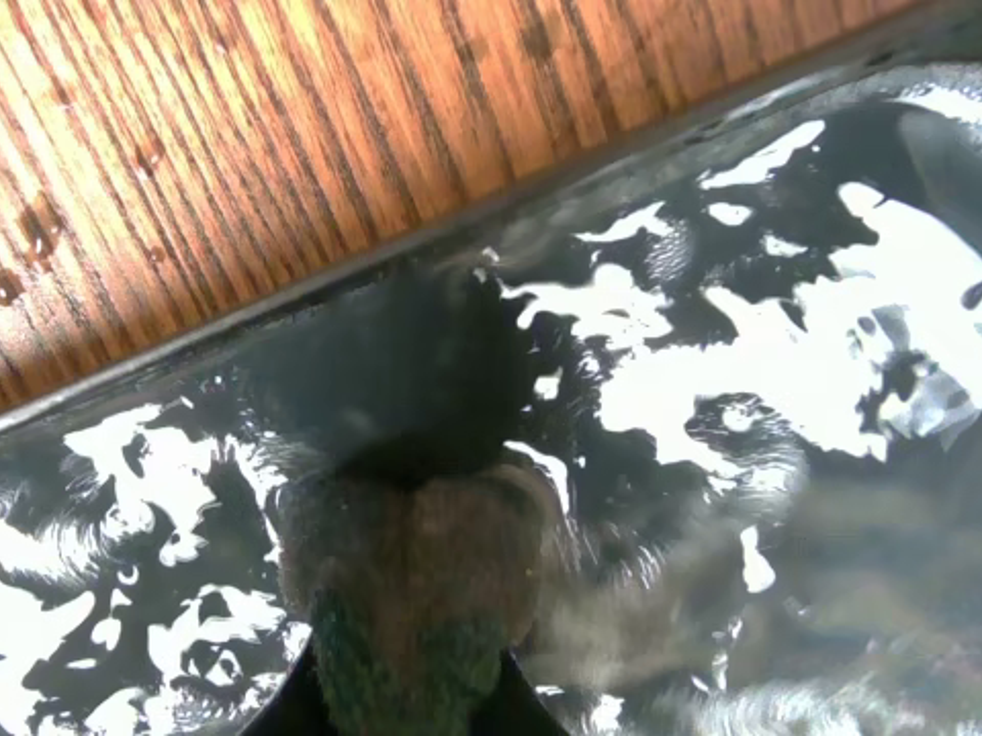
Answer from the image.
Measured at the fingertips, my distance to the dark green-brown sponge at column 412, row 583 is 0.021 m.
